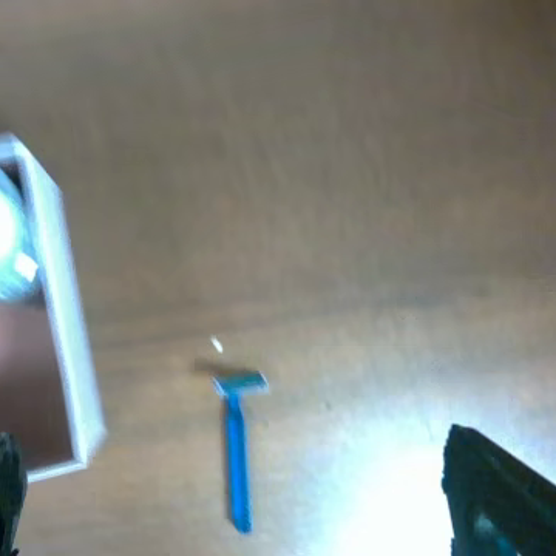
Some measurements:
the blue toothbrush less than 700 mm from the end effector fingertips
Return JSON.
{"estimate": true}
